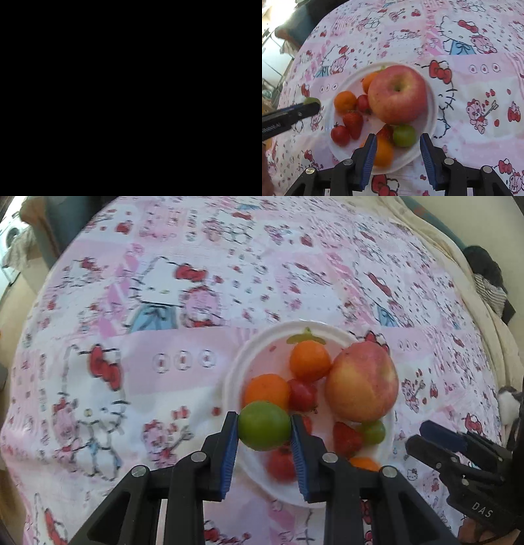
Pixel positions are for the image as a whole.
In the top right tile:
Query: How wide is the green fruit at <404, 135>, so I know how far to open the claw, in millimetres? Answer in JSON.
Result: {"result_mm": 33}
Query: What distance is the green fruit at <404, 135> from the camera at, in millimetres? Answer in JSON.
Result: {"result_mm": 169}
